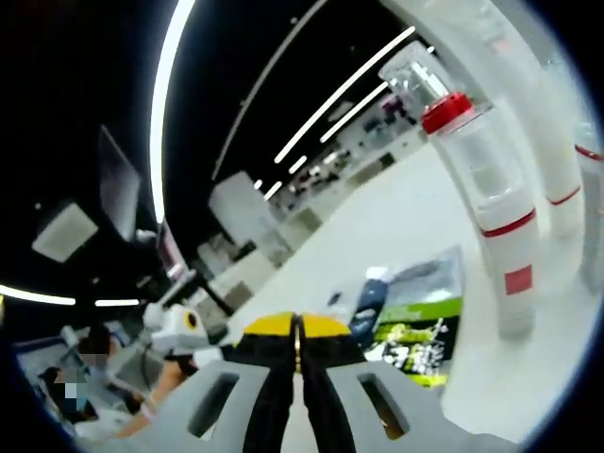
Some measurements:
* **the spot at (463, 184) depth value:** 8.7 cm.
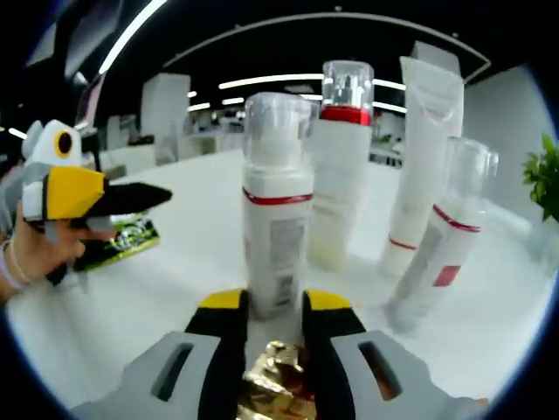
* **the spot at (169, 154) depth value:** 318.3 cm.
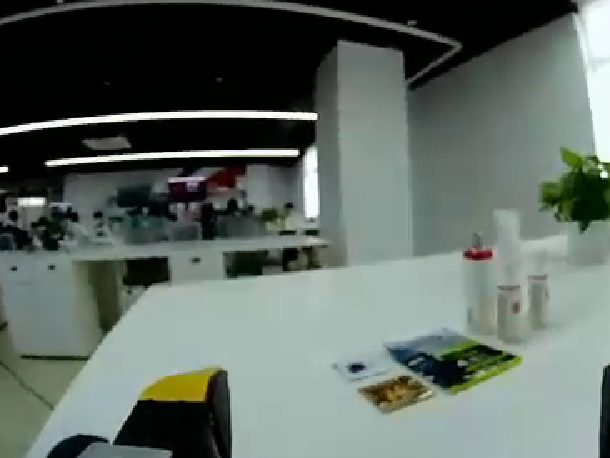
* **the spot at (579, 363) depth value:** 29.9 cm.
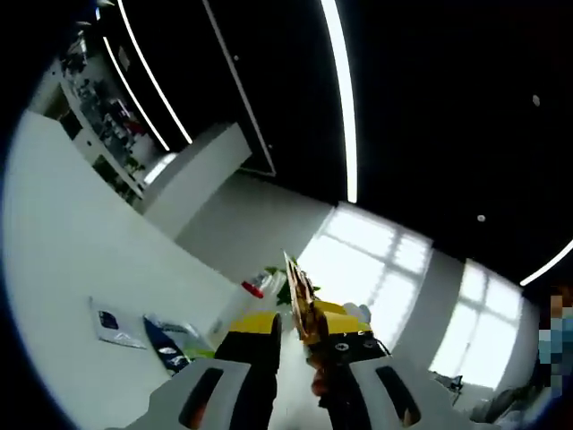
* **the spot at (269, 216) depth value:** 314.7 cm.
